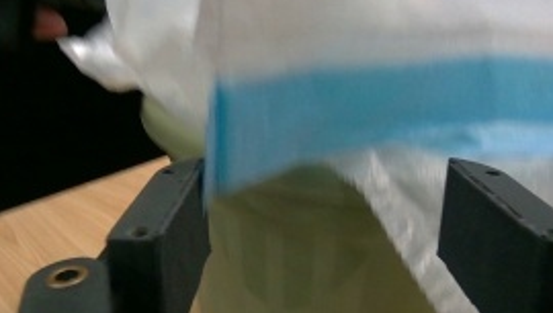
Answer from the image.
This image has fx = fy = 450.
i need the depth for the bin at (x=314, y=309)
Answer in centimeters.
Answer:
18.2 centimeters.
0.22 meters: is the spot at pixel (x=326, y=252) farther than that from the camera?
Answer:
No.
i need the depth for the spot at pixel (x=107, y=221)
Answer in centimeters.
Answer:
47.3 centimeters.
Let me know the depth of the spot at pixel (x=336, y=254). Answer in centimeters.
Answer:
16.9 centimeters.
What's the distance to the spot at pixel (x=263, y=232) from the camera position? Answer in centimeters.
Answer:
17.2 centimeters.
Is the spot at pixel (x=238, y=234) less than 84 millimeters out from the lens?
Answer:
No.
